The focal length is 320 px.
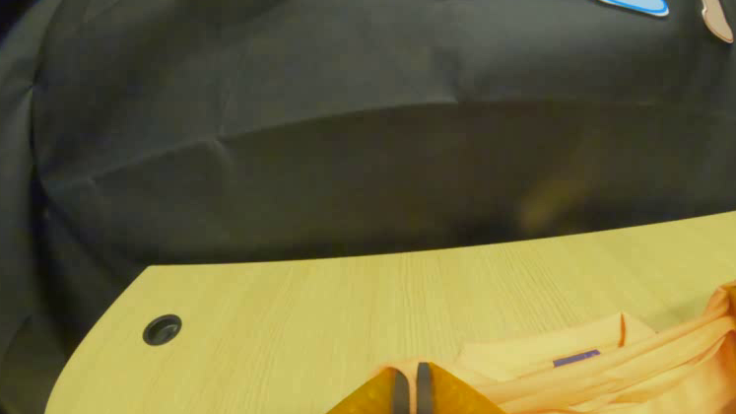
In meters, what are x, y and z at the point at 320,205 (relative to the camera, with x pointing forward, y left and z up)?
(0.390, 0.059, 0.003)

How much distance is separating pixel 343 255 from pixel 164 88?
1.260 feet

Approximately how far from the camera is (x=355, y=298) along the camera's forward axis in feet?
0.97

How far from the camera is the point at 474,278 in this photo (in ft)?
0.96

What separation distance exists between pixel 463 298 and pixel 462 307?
1.3 centimetres

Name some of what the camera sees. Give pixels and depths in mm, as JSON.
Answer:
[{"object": "wooden table", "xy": [254, 359], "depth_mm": 234}]

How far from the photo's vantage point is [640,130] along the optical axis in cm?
28.9

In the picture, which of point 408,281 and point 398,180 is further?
point 398,180

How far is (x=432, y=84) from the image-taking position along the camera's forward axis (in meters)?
0.32

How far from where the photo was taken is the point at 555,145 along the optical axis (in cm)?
32.2

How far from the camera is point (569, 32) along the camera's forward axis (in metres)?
0.26

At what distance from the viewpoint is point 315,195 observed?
386 mm

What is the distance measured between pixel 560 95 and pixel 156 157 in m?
0.55

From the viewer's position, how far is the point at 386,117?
34.2cm

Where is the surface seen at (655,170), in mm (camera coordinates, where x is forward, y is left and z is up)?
(303, -397, 72)

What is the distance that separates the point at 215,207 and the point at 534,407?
44.1 cm

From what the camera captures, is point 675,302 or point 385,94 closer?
point 675,302
